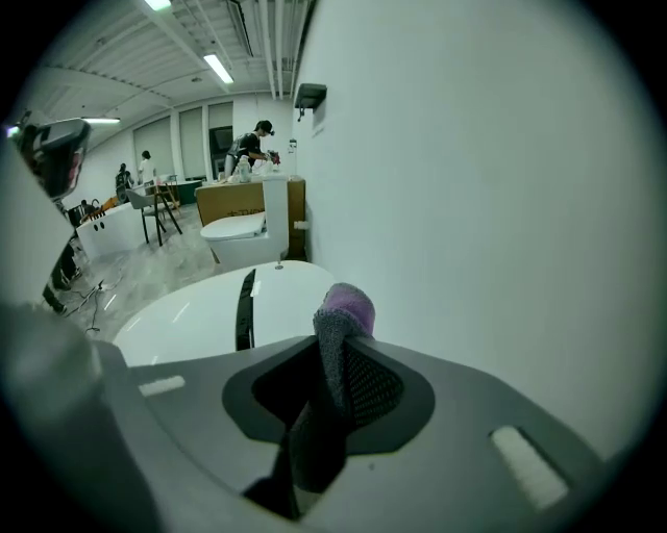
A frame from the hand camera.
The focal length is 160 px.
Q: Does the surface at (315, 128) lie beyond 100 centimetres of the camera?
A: no
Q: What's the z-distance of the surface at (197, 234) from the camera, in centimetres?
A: It's about 172.1 centimetres away.
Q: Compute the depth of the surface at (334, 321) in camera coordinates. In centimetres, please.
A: 9.5 centimetres or so.
